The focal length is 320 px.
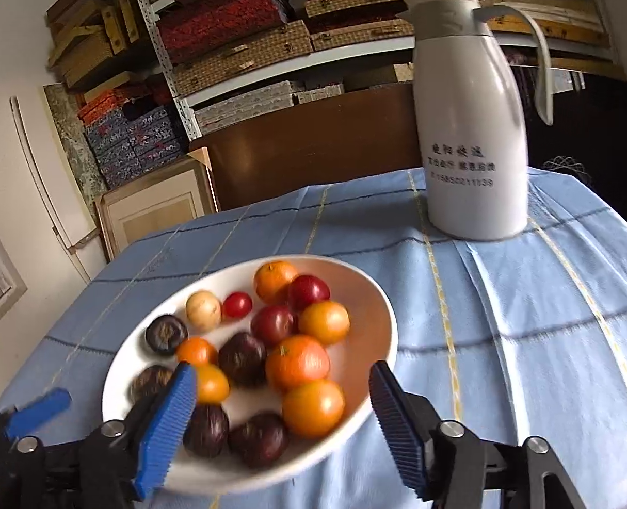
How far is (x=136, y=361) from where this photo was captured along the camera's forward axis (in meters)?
0.265

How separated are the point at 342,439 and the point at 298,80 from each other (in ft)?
4.084

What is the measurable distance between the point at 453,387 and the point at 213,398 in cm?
17.3

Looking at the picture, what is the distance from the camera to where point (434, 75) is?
0.291 meters

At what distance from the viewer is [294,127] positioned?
3.593 feet

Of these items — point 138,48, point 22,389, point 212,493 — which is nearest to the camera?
point 212,493

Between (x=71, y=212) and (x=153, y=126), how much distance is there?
56.1 cm

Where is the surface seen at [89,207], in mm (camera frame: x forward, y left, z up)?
(1278, 1093, 261)

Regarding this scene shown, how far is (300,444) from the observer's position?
165 mm

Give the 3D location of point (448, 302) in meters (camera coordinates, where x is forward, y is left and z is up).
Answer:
(0.272, -0.125, -0.042)

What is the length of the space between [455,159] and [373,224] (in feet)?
0.515

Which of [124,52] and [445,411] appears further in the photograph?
[124,52]

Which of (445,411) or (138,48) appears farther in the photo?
(138,48)

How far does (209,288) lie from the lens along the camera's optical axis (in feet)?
1.124

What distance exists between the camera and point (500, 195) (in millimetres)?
306

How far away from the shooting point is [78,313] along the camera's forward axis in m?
0.435

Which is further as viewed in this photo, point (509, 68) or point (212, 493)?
point (509, 68)

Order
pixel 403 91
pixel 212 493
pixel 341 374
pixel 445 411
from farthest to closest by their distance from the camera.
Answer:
pixel 403 91
pixel 341 374
pixel 445 411
pixel 212 493

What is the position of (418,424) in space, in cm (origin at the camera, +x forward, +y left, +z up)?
(7.7, -3.1, -4.7)

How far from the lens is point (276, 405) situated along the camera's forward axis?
0.213m

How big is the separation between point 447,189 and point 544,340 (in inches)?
7.93

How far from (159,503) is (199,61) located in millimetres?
1271

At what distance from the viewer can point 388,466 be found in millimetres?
159
